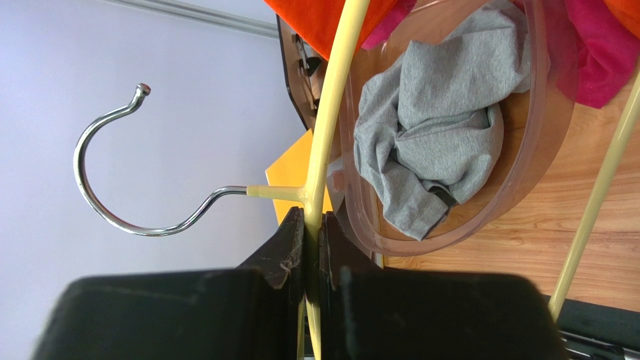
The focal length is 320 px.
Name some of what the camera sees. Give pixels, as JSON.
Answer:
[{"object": "metal hook", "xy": [112, 217]}]

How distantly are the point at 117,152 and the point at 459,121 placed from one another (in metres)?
0.80

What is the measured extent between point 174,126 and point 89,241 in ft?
1.15

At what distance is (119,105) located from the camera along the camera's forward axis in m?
0.82

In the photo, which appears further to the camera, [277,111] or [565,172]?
[277,111]

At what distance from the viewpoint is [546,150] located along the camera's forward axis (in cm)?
27.6

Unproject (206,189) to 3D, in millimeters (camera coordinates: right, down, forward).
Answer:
(-303, 30, 893)

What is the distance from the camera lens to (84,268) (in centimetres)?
75.4

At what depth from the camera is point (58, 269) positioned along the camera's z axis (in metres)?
0.73

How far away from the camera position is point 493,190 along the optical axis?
15.90 inches

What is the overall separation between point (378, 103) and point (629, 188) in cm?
28.8

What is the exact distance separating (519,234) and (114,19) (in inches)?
39.86

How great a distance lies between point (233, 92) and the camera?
3.132 feet

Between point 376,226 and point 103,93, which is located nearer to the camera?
point 376,226

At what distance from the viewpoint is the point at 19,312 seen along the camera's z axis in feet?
2.28

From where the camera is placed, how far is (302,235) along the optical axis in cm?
10.6

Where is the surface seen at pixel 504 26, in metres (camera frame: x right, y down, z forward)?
(0.203, -0.164, 0.343)

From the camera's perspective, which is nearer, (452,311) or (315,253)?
(452,311)
